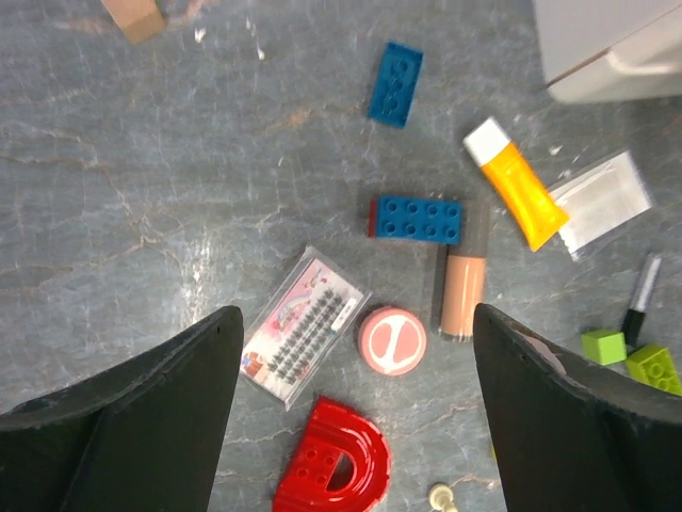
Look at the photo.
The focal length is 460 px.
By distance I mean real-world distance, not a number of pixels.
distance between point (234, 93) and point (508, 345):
31.9 cm
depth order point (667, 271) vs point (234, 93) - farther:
point (667, 271)
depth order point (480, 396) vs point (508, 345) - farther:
point (480, 396)
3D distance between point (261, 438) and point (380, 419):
9.9 cm
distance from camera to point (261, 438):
37.2 cm
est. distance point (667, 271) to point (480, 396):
22.3 cm
